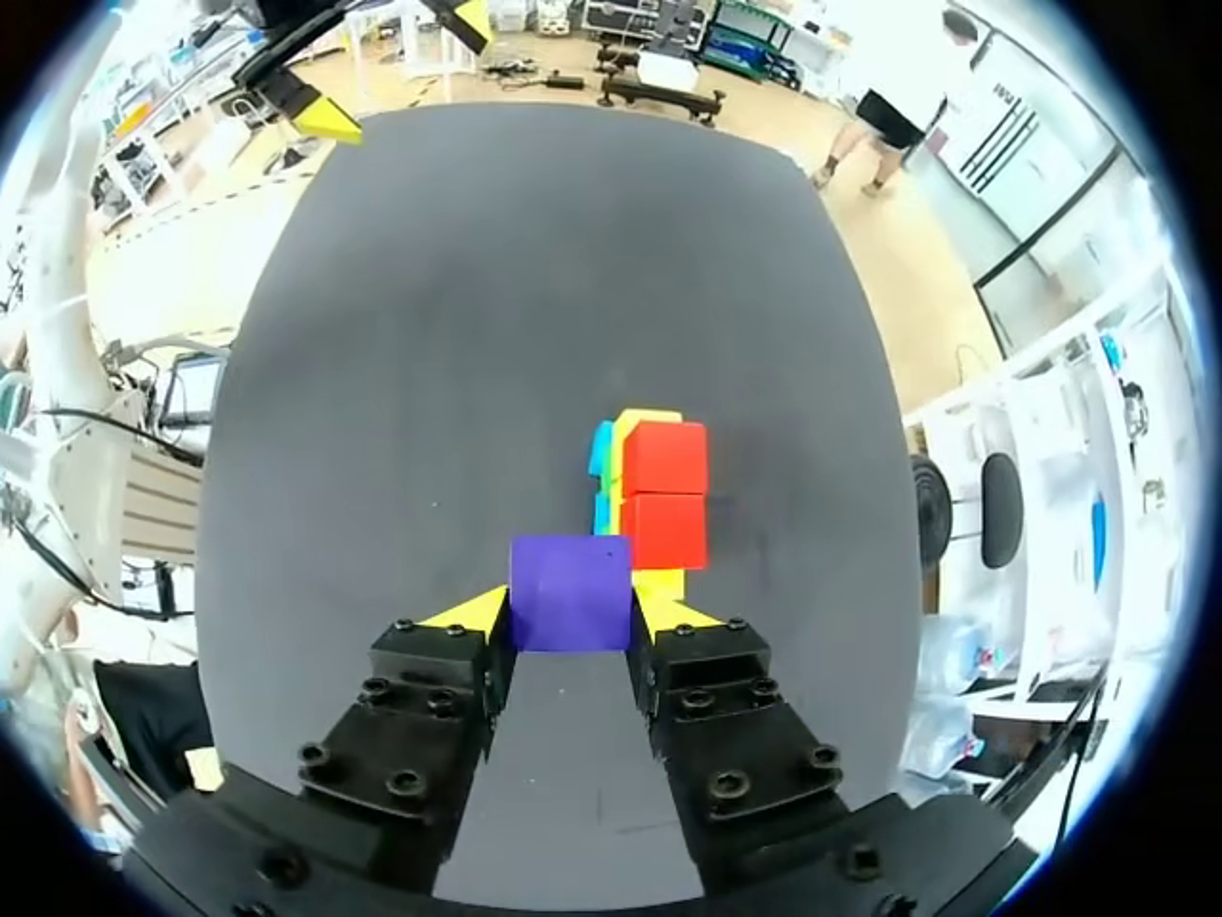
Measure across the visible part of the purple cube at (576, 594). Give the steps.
Physical span ≈ 2.9 cm
Endpoints: (508, 594), (631, 594)
Span in pixels = 631 - 508 = 123 px
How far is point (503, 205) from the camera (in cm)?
33.8
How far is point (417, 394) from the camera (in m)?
0.275
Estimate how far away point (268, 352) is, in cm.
26.6
